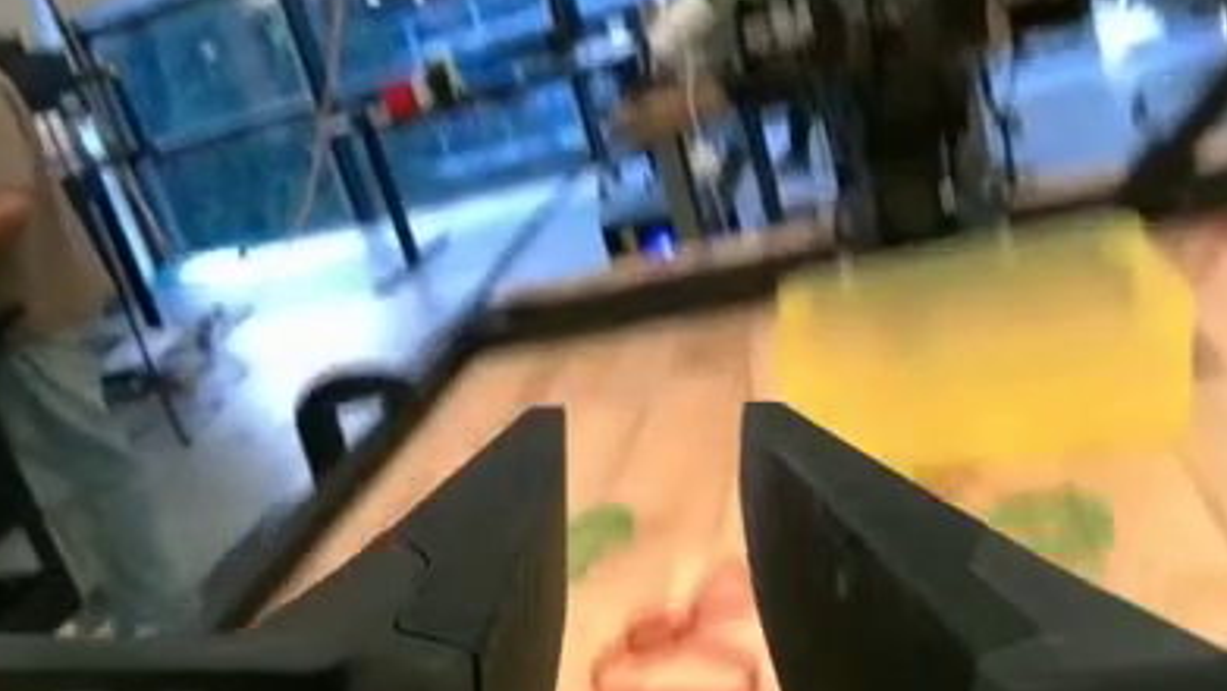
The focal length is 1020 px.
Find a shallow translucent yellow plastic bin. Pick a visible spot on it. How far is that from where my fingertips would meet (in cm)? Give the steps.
Where the fingertips would meet: at (663, 452), depth ≈ 11.0 cm
Shallow translucent yellow plastic bin: at (990, 347), depth ≈ 45.7 cm
Forward = object depth − fingertip depth = 45.7 − 11.0 = 34.7 cm
Right of the fingertips ≈ 18.0 cm
Down from the fingertips ≈ 1.4 cm
Total distance = √(forward² + right² + down²) = √(34.7² + 18.0² + 1.4²) = 39.1 cm
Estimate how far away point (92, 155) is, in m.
4.280
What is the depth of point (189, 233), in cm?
467.4
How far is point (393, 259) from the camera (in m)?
4.623
